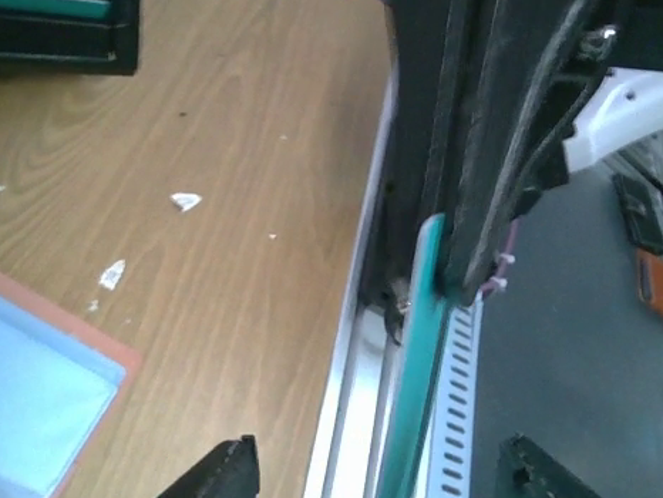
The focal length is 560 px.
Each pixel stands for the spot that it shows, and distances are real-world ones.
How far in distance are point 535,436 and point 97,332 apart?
35.1 centimetres

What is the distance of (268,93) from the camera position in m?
0.426

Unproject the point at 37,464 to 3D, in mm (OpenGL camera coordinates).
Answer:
(-125, -92, -242)

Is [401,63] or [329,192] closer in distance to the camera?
[401,63]

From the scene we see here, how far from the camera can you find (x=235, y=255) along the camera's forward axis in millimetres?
353

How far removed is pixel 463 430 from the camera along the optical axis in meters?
0.403

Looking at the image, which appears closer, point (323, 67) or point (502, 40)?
point (502, 40)

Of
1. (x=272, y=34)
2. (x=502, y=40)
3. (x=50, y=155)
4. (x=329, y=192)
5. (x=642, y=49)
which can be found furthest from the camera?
(x=272, y=34)

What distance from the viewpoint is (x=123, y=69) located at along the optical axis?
32.1cm

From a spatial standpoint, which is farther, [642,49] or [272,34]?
[272,34]

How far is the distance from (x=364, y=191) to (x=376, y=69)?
0.145m

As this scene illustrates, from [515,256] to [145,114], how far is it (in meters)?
0.357

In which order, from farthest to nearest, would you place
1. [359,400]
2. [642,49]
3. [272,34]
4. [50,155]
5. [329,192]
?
[272,34]
[329,192]
[359,400]
[50,155]
[642,49]

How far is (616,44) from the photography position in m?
0.125

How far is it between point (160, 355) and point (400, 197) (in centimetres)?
24.3

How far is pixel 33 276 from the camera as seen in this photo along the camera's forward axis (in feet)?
0.918

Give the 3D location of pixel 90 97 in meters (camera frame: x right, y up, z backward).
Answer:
(-0.140, 0.088, -0.337)

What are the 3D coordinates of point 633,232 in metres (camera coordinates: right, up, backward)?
(0.399, 0.022, -0.709)

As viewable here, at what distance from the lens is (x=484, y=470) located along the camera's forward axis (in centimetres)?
40.1

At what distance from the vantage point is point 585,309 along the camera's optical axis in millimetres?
578

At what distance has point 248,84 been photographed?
0.417m

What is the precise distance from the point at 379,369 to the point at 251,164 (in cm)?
16.6

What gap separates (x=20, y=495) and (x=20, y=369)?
53 mm
